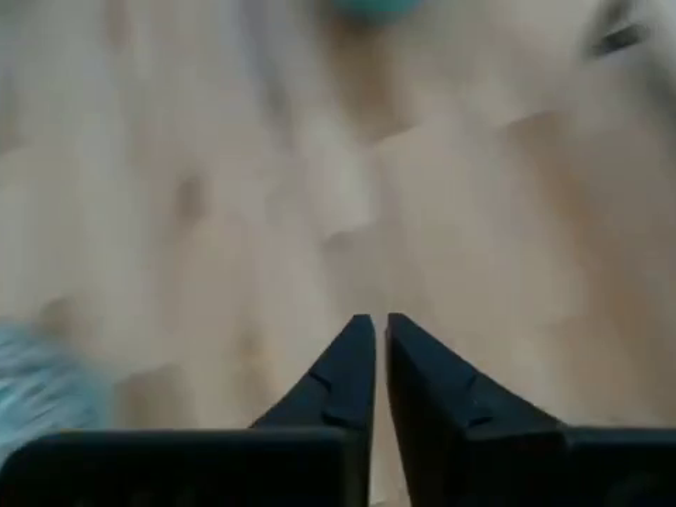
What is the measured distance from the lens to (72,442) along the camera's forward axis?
0.03 m

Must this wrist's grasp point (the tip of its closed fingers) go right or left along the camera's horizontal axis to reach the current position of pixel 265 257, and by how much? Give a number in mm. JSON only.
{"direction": "left", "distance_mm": 54}

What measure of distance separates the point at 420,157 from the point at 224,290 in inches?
5.65

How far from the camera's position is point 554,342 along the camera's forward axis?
235mm

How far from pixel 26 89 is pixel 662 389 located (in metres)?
0.46

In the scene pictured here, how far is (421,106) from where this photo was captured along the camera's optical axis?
0.29 m

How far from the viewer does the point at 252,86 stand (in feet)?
1.03

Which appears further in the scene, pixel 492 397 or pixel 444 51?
pixel 444 51

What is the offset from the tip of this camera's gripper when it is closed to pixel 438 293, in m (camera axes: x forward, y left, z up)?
(0.143, -0.045, -0.003)

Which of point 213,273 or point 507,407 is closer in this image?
point 507,407

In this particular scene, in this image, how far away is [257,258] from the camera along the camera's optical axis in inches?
10.90

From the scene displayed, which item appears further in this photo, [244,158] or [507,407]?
[244,158]

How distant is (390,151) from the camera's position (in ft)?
0.93

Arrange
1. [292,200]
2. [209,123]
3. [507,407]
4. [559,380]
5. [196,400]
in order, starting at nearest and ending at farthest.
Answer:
1. [507,407]
2. [559,380]
3. [196,400]
4. [292,200]
5. [209,123]

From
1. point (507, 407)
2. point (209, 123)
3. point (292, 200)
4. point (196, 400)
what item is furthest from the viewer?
point (209, 123)

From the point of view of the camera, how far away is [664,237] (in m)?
0.24

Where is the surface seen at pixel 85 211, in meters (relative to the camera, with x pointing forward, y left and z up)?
(0.308, 0.171, 0.028)

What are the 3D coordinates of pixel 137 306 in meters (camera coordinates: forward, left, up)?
(0.281, 0.124, -0.033)

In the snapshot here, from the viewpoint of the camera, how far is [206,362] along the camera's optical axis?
263mm

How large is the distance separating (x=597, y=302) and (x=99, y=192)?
31.6cm

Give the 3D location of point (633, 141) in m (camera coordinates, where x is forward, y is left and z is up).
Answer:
(0.259, -0.169, 0.064)

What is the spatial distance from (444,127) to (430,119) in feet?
0.04

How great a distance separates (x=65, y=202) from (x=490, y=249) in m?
0.28

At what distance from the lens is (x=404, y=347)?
0.08m

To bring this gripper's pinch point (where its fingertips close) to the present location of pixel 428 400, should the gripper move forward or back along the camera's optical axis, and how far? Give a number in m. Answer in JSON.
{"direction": "back", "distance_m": 0.042}

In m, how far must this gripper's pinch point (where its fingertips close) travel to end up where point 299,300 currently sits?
0.16

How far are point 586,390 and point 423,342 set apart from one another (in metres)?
0.18
